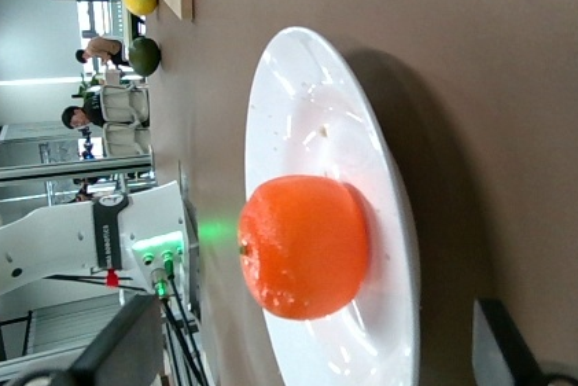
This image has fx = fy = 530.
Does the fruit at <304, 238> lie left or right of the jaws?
left
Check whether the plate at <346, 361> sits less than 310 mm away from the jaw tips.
yes
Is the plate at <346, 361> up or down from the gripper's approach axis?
down
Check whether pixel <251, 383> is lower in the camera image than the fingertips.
yes
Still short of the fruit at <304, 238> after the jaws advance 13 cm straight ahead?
no
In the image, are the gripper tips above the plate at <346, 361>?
yes
